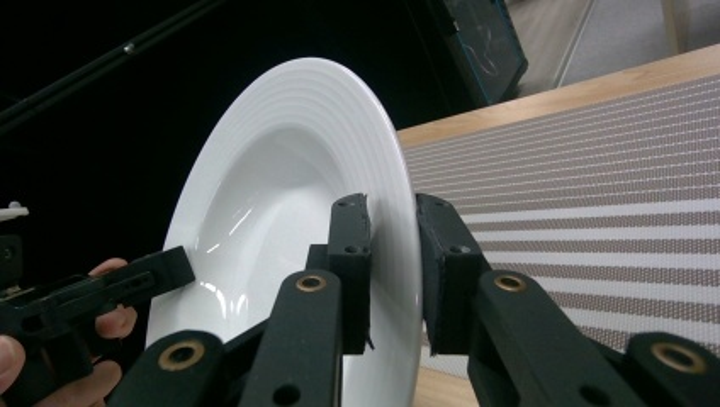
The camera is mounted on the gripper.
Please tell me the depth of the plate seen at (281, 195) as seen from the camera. 20.4 cm
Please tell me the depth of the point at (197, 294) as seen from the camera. 21.8 cm
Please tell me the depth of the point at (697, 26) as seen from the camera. 140.6 cm
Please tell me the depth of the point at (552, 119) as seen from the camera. 39.2 cm
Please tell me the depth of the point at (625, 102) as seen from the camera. 34.7 cm
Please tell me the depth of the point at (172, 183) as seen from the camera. 110.2 cm
